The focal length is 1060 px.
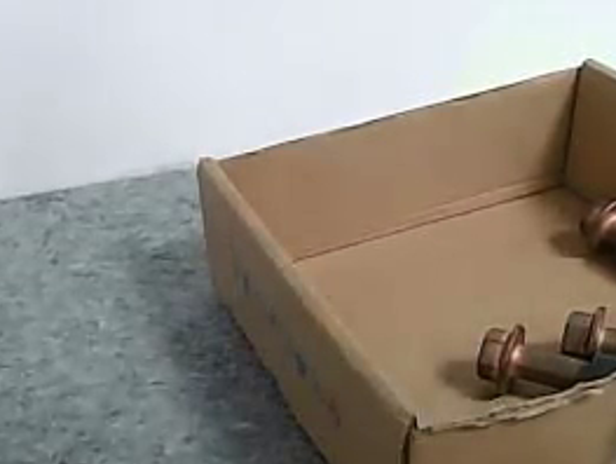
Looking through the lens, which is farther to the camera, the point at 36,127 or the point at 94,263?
the point at 36,127

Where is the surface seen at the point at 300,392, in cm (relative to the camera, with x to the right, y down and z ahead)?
(-0.2, 4.7, 30.8)

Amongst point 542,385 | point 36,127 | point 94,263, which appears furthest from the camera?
point 36,127

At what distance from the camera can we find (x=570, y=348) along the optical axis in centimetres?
31.9

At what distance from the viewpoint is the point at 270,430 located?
0.317 meters

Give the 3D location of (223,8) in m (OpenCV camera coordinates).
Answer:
(-0.035, -0.092, 0.448)

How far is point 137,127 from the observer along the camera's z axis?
0.465 m

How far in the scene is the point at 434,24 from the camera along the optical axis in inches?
18.60

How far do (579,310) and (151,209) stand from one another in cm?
17.7

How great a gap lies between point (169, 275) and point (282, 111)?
11.3cm

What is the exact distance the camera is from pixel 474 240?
1.305 feet

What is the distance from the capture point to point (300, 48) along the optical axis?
18.28 inches

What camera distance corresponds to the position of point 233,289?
0.353 metres

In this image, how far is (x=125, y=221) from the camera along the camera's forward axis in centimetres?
43.6

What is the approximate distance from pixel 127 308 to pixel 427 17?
0.186m

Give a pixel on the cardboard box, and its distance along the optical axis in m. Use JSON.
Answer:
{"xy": [300, 357], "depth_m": 0.301}

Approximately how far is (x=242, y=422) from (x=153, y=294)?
0.273 ft

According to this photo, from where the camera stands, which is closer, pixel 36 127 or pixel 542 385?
pixel 542 385
